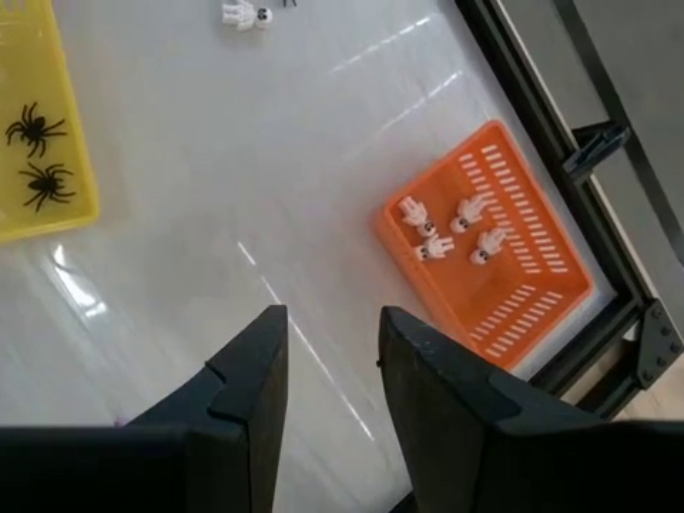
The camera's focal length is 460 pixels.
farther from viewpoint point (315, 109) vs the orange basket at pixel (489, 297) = orange basket at pixel (489, 297)
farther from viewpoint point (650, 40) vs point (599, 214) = point (650, 40)
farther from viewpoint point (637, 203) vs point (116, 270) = point (637, 203)
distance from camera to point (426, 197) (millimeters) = 372
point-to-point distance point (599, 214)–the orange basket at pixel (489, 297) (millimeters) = 128
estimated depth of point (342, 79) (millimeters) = 348
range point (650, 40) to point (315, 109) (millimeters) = 1799
